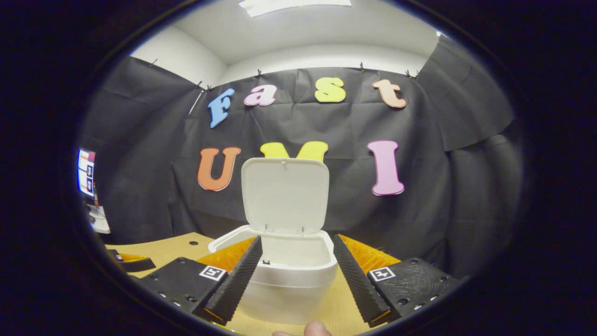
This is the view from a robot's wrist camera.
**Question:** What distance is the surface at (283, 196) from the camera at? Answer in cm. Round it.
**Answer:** Close to 34 cm.

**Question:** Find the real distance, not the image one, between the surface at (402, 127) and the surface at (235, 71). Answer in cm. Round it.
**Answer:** Best guess: 186 cm.

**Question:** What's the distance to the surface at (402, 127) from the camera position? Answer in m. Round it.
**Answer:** Depth: 0.62 m.

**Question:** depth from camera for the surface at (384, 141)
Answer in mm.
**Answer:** That's 650 mm.

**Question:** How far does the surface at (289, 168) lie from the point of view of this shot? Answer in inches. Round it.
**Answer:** It's 14 in away.

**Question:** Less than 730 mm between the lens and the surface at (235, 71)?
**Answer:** no

